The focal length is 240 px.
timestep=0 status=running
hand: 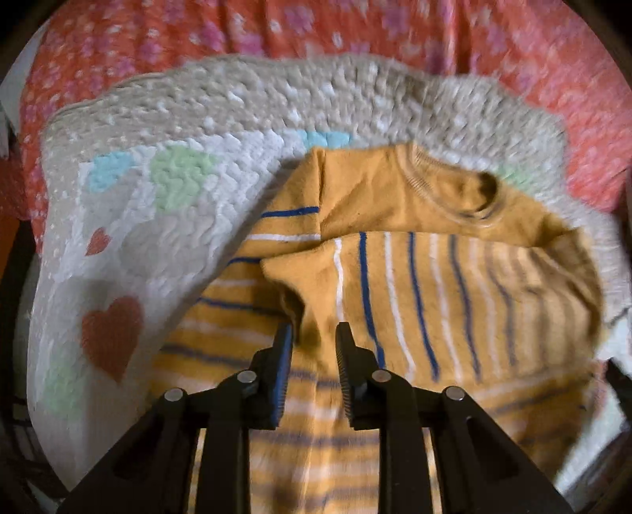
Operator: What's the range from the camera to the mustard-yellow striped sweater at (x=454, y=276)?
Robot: I'd estimate 18.2 cm.
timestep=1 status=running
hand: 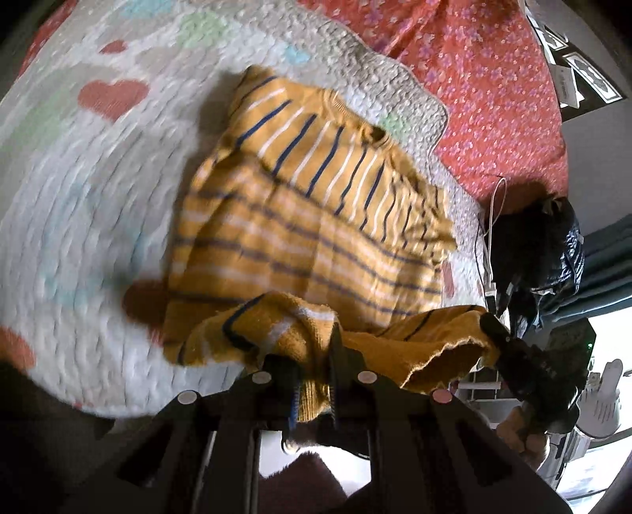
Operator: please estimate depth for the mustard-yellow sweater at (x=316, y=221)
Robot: Roughly 24.9 cm.
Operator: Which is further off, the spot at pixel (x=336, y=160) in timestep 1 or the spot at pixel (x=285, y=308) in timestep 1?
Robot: The spot at pixel (x=336, y=160) in timestep 1, by depth.
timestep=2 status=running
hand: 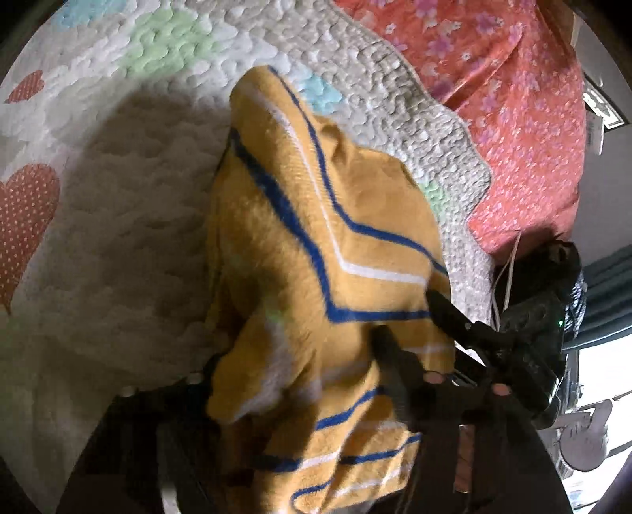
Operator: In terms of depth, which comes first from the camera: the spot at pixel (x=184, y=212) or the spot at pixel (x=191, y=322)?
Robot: Looks like the spot at pixel (x=191, y=322).
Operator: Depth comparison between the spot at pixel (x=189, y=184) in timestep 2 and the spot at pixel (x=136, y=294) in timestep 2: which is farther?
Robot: The spot at pixel (x=189, y=184) in timestep 2 lies farther out.
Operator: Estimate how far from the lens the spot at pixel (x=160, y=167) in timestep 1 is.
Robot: Somewhere near 17.9 cm.
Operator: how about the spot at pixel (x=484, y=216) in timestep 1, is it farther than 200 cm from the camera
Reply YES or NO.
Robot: NO
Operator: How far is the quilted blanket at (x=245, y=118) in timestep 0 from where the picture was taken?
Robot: About 21.9 cm.
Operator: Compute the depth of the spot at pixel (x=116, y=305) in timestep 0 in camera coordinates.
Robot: It's 19.3 cm away.
